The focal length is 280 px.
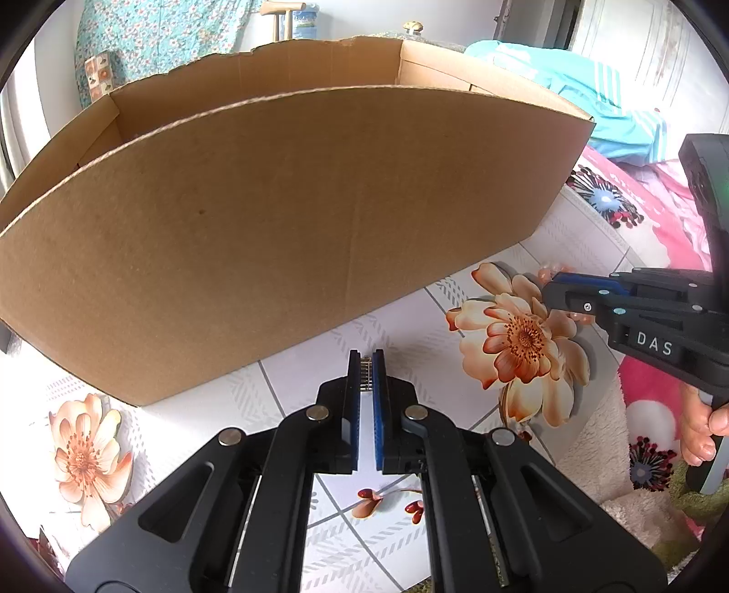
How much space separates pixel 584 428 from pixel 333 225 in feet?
0.58

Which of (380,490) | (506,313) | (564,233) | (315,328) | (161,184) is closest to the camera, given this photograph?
(161,184)

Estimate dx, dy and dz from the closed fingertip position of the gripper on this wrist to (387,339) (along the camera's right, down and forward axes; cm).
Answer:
(1.1, -1.0, 1.0)

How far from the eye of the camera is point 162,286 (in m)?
0.06

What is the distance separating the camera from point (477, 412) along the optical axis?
12.1cm

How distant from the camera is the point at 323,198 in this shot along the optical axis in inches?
2.71

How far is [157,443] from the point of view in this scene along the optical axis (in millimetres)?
93

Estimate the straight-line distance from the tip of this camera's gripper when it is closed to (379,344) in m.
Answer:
0.01

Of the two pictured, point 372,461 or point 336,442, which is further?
point 372,461

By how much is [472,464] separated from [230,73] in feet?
0.98

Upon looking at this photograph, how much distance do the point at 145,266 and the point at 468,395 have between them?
141mm

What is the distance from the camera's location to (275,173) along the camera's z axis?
0.181 feet

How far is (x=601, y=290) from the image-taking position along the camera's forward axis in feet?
0.39

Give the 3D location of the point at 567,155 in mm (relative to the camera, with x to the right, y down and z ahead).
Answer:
(119, -80, 120)

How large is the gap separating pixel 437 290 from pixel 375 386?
0.278 ft

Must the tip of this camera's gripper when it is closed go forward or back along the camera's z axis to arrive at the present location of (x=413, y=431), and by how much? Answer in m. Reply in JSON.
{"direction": "back", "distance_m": 0.058}

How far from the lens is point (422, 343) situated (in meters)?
0.14

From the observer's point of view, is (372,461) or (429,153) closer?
(429,153)

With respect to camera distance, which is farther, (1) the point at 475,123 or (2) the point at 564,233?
(2) the point at 564,233

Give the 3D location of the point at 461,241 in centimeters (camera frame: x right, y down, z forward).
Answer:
(4.8, -2.6, 13.5)

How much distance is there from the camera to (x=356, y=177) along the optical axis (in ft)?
0.23

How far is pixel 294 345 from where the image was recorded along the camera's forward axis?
0.13m

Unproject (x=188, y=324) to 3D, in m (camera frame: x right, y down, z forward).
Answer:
(-0.058, 0.011, 0.078)

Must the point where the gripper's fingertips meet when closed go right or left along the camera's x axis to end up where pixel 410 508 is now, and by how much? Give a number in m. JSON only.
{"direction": "right", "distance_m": 0.019}

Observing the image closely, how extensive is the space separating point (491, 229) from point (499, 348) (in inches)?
2.66

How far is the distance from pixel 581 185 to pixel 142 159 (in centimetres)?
39.0

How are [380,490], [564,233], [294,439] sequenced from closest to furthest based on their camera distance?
[294,439] → [380,490] → [564,233]
